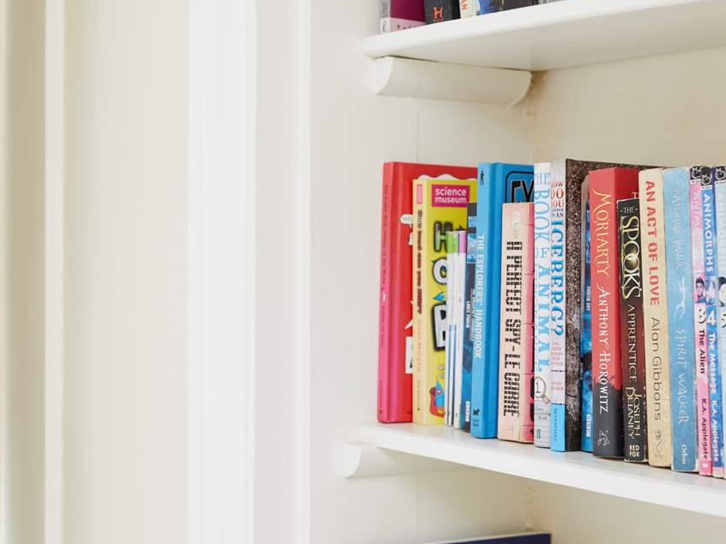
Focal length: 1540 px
In camera coordinates, the yellow book at pixel (429, 287) has a depth of 47.1 inches.
Measured across, the shelf bracket at pixel (447, 81) comes to 1.1 inches.
The maximum extent of the red book at pixel (606, 305) is roughly 7.8 inches.
At its longest, the blue book at pixel (681, 316) measures roughly 7.8 inches.
The pink book at pixel (517, 323) appears at a camera distance of 44.4 inches.
The distance from the camera to the shelf bracket at pixel (447, 81) is 48.5 inches.
At full length, the pink book at pixel (517, 323) measures close to 6.8 inches.
In real life, the yellow book at pixel (429, 287) is about 7.5 inches long.
